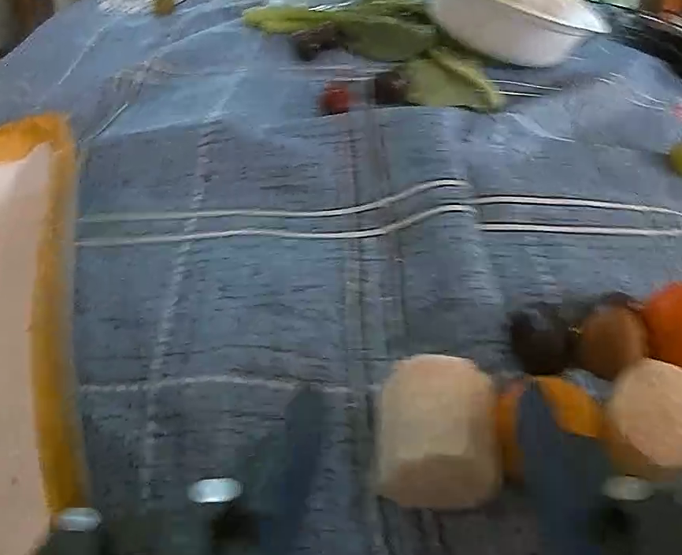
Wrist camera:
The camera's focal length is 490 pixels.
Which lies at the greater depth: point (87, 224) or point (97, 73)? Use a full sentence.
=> From the camera's viewpoint, the farther of point (87, 224) and point (97, 73) is point (97, 73).
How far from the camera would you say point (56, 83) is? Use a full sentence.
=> Point (56, 83) lies at roughly 29.0 centimeters from the camera.
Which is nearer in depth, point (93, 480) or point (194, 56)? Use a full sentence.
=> Between point (93, 480) and point (194, 56), the lens is nearest to point (93, 480).
